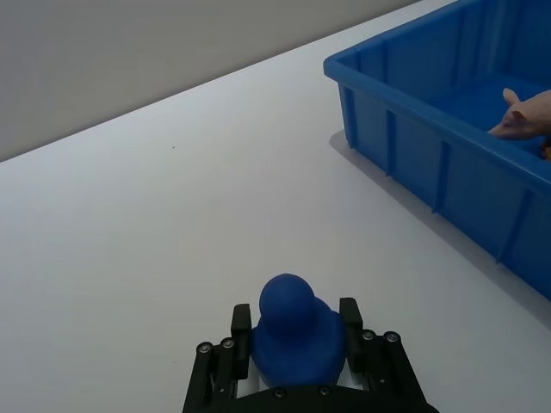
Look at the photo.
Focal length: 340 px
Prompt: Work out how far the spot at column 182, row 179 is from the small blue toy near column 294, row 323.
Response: 18.7 centimeters

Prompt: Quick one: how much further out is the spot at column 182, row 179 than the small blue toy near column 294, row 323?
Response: 14.6 centimeters

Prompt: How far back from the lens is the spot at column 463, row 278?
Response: 18.0 centimeters

